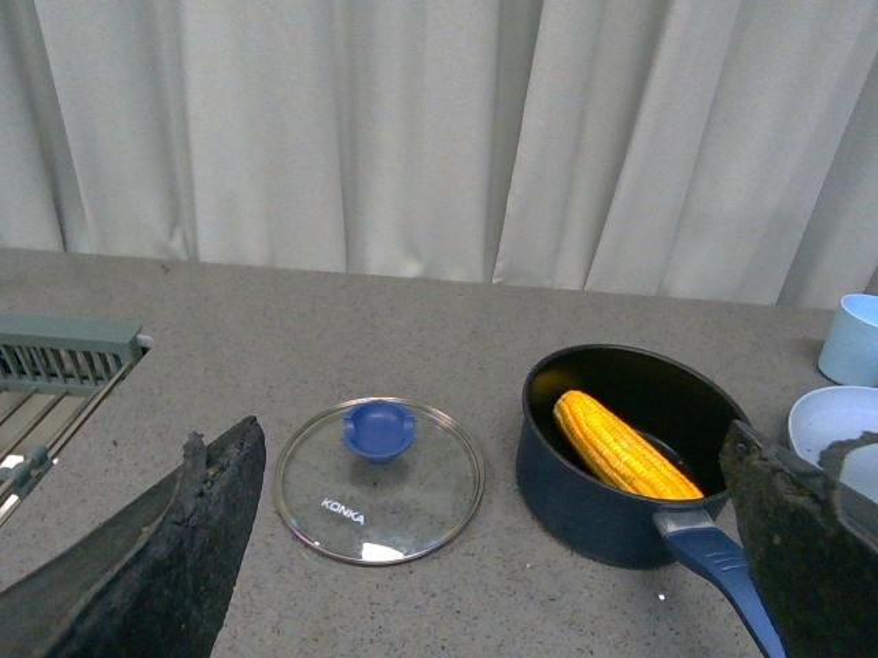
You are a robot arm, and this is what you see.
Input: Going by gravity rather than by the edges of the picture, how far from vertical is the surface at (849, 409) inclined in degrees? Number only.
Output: 52
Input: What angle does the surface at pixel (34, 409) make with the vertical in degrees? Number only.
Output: 82
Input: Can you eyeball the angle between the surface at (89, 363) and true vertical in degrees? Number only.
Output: 1
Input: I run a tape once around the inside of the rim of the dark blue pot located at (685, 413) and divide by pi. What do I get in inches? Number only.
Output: 6.1
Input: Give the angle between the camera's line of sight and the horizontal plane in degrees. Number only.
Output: 33
